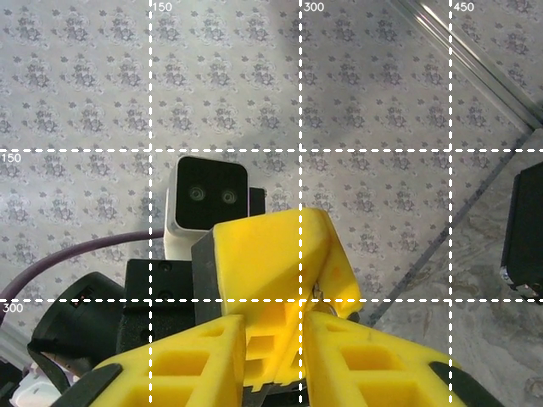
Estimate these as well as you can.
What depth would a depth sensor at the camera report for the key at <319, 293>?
about 10.2 cm
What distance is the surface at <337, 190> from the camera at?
about 68.2 cm
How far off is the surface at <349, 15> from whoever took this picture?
about 65.9 cm
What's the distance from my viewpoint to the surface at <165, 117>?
about 65.0 cm
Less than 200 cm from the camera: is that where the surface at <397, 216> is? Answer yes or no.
yes
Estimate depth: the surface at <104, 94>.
about 64.2 cm
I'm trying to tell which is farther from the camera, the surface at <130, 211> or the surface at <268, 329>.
the surface at <130, 211>
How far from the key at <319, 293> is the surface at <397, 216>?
about 64.1 cm
